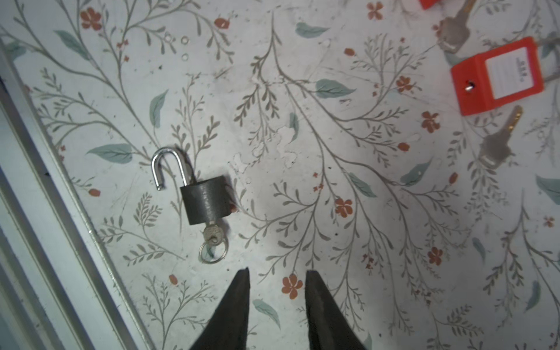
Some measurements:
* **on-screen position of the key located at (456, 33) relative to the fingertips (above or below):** above
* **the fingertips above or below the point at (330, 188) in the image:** below
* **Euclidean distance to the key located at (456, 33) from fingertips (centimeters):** 21.9
